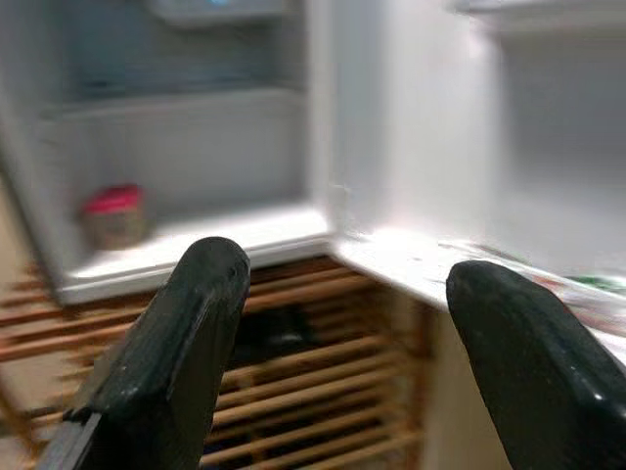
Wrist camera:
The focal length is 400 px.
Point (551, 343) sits 66 millimeters from the camera.
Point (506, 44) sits 303 millimeters from the camera.
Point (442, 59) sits 347 millimeters from the camera.
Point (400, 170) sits 407 millimeters from the camera.
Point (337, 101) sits 375 millimeters from the camera.
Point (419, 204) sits 403 millimeters from the camera.
